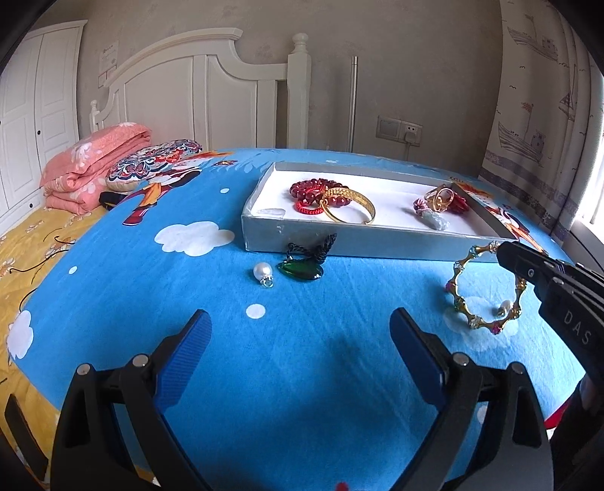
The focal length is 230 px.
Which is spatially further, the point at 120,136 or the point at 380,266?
the point at 120,136

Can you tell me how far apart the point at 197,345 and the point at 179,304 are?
63 mm

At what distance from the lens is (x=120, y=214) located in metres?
0.26

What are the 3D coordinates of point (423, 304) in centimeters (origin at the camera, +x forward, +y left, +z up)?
(15.4, -9.1, -4.2)

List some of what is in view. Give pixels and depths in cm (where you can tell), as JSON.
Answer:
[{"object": "gold bangle", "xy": [487, 288]}, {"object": "bed", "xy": [302, 359], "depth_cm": 12.1}]

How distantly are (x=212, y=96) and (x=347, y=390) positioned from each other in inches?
41.98

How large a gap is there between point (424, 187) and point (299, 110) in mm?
614

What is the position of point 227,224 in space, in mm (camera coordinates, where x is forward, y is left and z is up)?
(234, 76, 25)

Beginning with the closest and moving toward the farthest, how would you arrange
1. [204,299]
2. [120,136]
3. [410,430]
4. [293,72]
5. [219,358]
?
1. [410,430]
2. [219,358]
3. [204,299]
4. [293,72]
5. [120,136]

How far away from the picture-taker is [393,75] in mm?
632

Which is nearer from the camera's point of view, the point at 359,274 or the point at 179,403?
the point at 179,403

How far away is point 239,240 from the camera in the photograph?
0.695ft

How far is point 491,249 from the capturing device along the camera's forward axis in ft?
0.43

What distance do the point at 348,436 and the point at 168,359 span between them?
0.09 meters

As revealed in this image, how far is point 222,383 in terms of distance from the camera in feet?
0.34

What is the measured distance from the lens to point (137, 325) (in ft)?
0.41

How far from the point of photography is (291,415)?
0.306ft

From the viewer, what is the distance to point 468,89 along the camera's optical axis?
558mm
